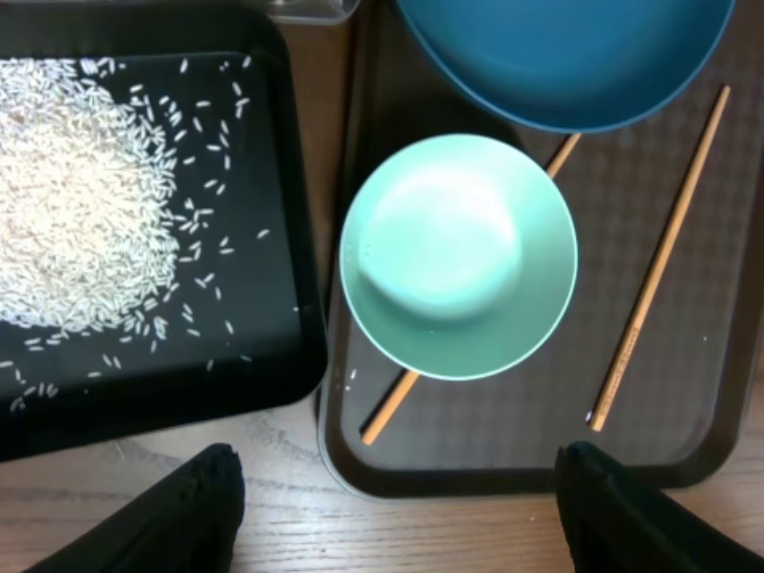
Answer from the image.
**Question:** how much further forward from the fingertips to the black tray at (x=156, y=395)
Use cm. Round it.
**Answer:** about 15 centimetres

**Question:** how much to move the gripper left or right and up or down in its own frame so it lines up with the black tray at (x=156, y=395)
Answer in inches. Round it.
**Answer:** left: 5 inches and down: 4 inches

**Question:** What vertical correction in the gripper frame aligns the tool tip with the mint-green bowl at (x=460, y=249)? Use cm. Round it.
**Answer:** down: 4 centimetres

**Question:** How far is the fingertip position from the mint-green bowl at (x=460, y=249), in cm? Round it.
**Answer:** about 21 centimetres

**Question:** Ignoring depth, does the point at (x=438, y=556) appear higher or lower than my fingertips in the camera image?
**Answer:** lower

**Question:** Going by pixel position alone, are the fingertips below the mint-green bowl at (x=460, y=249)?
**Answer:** yes

